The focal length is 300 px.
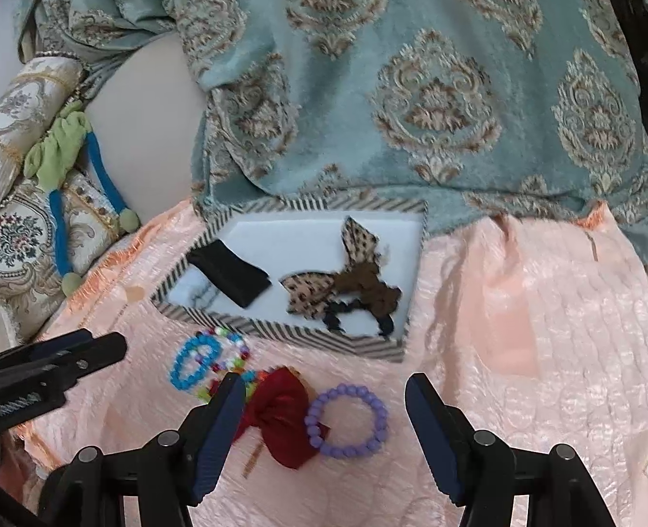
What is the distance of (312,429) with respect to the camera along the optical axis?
0.197 m

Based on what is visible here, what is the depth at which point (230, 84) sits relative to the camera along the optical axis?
0.443 meters

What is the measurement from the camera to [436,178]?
1.374ft

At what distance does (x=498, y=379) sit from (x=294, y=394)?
171 mm

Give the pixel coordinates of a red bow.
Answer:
[280, 414]

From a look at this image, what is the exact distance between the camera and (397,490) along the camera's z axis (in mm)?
154

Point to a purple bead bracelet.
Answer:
[347, 422]

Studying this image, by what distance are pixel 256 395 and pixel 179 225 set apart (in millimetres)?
488

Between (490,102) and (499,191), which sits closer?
(490,102)

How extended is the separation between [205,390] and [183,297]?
0.127m

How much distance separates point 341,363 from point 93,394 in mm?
321

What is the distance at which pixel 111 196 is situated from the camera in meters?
0.723

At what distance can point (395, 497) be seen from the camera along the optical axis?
0.493 ft

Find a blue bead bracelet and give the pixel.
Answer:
[193,361]

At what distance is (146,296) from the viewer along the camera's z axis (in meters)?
0.427

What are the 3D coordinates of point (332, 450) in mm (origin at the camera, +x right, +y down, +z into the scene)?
(7, 138, 189)

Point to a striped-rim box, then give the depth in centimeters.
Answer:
[280, 332], 27.7 centimeters

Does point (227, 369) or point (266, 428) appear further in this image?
point (227, 369)

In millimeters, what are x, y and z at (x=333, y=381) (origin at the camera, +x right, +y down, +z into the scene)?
(9, 102, 246)

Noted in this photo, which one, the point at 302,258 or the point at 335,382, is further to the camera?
the point at 302,258

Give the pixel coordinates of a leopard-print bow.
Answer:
[343,274]

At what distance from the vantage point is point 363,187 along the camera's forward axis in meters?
0.462
